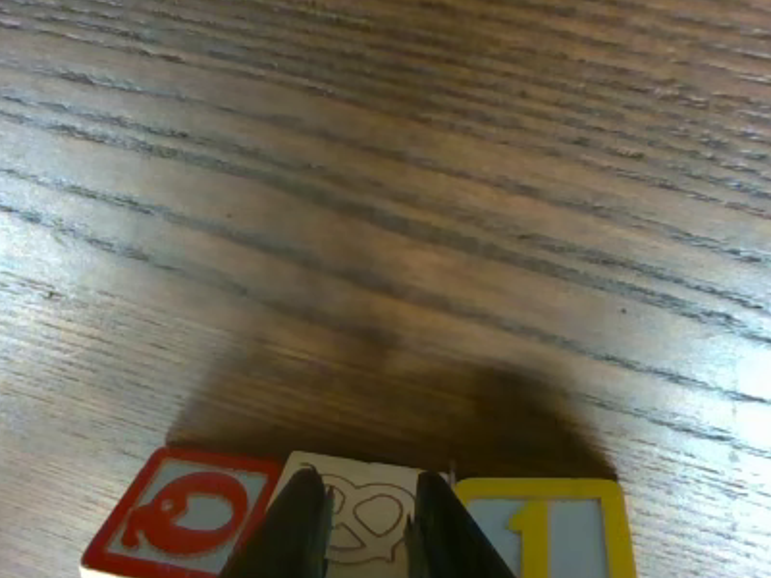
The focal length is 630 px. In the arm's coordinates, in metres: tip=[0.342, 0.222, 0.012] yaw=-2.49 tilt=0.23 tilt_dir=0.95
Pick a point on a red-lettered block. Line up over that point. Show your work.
Red-lettered block: pixel (187, 513)
Spot straight below the gripper: (390, 412)
Gap right in the image ≈ -0.035 m
Gap up in the image ≈ -0.018 m
Image right, in the arm's axes = (cos(yaw), sin(yaw)) = (cos(-2.49), sin(-2.49)) = (-0.795, -0.606)
Image up, in the arm's axes = (-sin(yaw), cos(yaw)) = (0.606, -0.795)
Move = gap right × image right + gap up × image up = -0.035 × (-0.795, -0.606) + (-0.018) × (0.606, -0.795) = (0.017, 0.036) m
Goal = tip + move = (0.342, 0.222) + (0.017, 0.036) = (0.359, 0.258) m
Distance to move = √(0.017² + 0.036²) = 0.040 m
Lined up before moving (within 0.02 m)? 0.040 ≥ 0.02, so no
